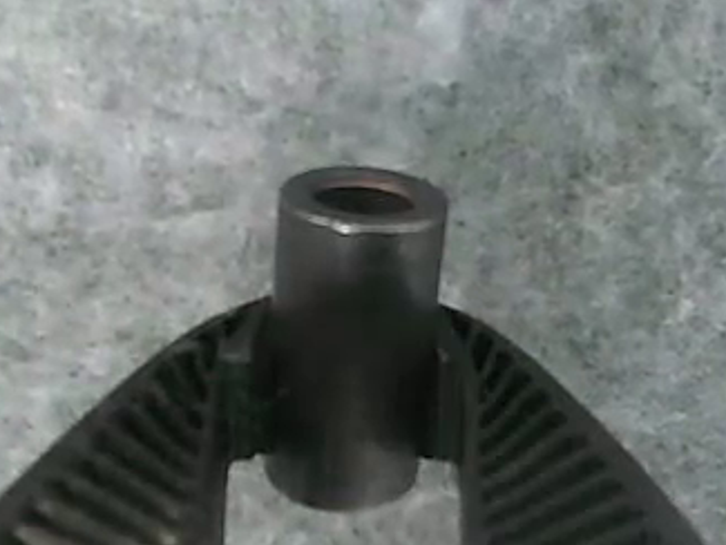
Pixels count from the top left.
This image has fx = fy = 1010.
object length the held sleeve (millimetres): 40
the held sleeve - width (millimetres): 20
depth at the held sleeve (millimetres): 110
